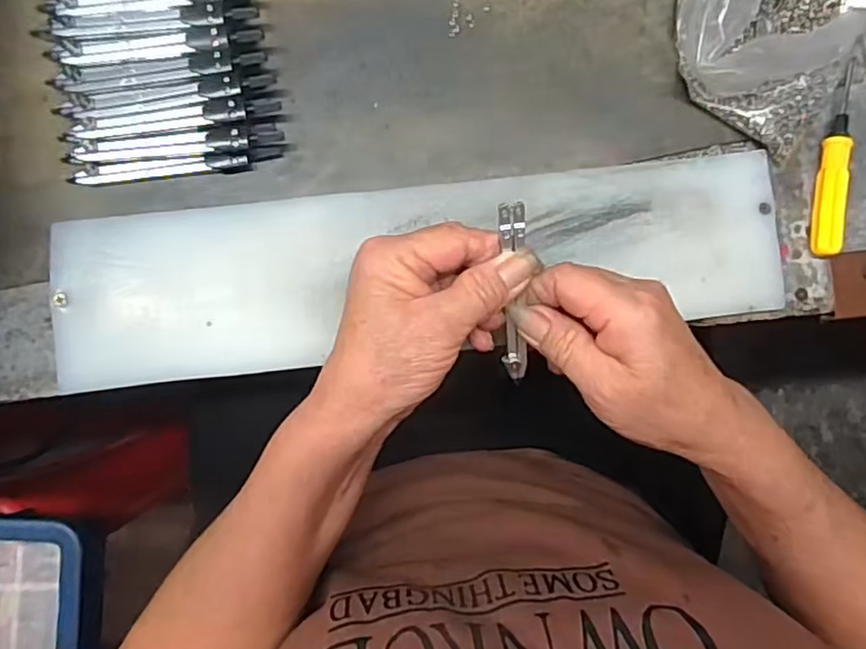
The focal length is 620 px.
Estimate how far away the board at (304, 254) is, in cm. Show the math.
Edges: (50, 309), (778, 235)
Real size across the line of sight ≈ 41.0 cm
Apparent size = √((778 − 50)² + (309 − 235)²) = 732 px
Depth = focal length × real size / apparent size = 620 × 41.0 / 732 = 34.7 cm
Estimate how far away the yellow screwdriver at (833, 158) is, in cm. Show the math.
Edges: (850, 60), (830, 257)
Real size across the line of sight ≈ 11.7 cm
Apparent size = √((850 − 830)² + (257 − 60)²) = 198 px
Depth = focal length × real size / apparent size = 620 × 11.7 / 198 = 36.6 cm
